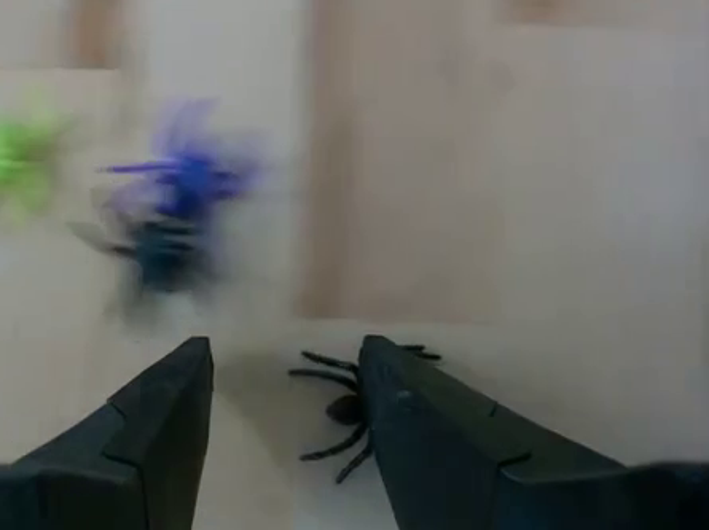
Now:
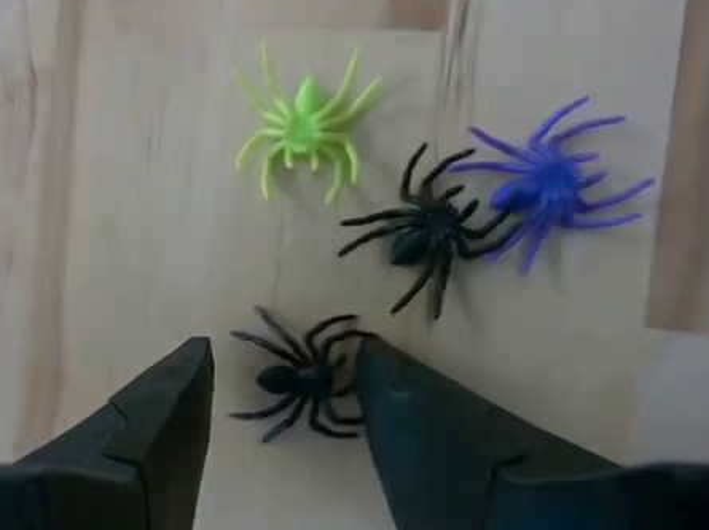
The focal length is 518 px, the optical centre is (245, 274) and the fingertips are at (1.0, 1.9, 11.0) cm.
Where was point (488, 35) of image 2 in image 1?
[152, 70]
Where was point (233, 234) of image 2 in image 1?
out of view
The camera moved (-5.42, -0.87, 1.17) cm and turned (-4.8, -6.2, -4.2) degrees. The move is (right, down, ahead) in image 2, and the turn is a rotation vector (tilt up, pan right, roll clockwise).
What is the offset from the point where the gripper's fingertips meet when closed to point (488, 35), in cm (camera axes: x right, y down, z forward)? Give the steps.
In image 1: (152, 70)
Lens distortion: small
Without the rotation = (152, 70) rotated by (4.8, 6.2, 4.2) degrees = (224, 16)
Disparity in x = 224 - 488 = -264 px
Pixels from centre = 224 - 245 = -21 px
Depth = (focal length * move right - pixels from centre * move ahead) / disparity = (518 * (-5.42) - (-21) * 1.17) / (-264) = (-2807.56 - (-24.57)) / (-264) = -2782.99 / (-264) = 10.5 cm
Right of the camera = (x - centre x) * depth / focal length = (488 - 245) * 10.5 / 518 = 4.9 cm
Down from the camera = (y - centre y) * depth / focal length = (35 - 274) * 10.5 / 518 = -4.8 cm
Offset = (right, down, depth) - fingertips = (4.9, -4.8, 10.5) - (1.0, 1.9, 11.0) = (3.9, -6.7, -0.5) cm
Would closing now pinch that exact spot? no
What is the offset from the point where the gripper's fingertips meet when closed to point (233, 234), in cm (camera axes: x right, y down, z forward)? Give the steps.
In image 1: out of view, so can't triangulate
Depth by eye ≈ 11.4 cm
Right of the camera = (x - centre x) * depth / focal length = (233 - 245) * 11.4 / 518 = -0.3 cm
Down from the camera = (y - centre y) * depth / focal length = (234 - 274) * 11.4 / 518 = -0.9 cm
Offset = (right, down, depth) - fingertips = (-0.3, -0.9, 11.4) - (1.0, 1.9, 11.0) = (-1.3, -2.8, 0.4) cm
Would closing now pinch that exact spot? no
